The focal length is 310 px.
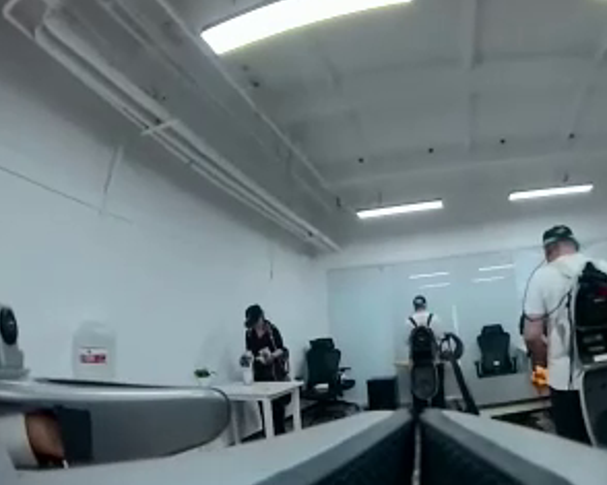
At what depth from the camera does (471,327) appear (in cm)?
446.1

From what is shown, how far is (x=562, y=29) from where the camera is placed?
1.951m

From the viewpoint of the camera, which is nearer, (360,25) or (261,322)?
(360,25)

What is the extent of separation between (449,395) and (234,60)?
17.907ft

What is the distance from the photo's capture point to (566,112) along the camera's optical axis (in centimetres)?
297.7

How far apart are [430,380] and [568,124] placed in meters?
4.119

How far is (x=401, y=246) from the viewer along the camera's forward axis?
17.433 ft

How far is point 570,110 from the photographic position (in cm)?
290.7

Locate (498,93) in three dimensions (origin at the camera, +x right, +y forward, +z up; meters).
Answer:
(2.188, 3.018, 1.867)

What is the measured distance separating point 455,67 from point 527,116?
1.439 m

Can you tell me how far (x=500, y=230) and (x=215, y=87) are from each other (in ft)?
15.595

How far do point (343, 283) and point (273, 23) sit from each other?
4.485 meters

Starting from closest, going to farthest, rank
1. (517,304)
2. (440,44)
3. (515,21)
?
(515,21), (440,44), (517,304)

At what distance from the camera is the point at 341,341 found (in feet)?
17.342

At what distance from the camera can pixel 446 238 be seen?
16.422 feet

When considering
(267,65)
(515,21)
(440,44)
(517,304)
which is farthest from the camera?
(517,304)

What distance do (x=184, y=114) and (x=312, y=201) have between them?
9.072 feet

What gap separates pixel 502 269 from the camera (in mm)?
4475

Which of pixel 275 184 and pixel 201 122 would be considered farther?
pixel 275 184

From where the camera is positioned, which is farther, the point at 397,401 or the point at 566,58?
the point at 397,401

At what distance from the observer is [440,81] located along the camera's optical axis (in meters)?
3.039

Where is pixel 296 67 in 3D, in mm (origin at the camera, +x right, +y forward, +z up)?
(-169, 3184, 1839)

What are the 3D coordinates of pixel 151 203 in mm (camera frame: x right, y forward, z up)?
(-1499, 3169, 379)
